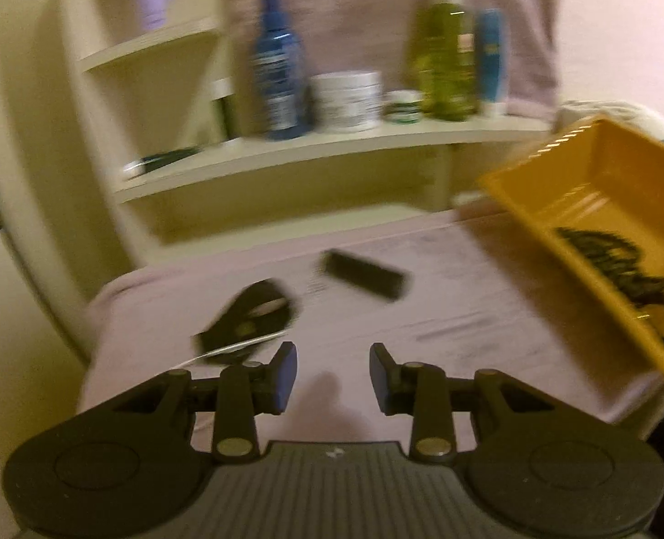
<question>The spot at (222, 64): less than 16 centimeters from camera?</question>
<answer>No</answer>
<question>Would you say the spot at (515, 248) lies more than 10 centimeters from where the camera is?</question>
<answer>Yes</answer>
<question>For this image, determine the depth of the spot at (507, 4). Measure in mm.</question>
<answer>~273 millimeters</answer>
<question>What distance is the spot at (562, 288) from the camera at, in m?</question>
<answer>~0.241 meters</answer>
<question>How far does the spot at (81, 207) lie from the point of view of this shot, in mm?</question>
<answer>~346 millimeters</answer>
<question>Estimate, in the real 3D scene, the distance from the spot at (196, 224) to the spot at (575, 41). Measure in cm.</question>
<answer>~61.9 centimeters</answer>
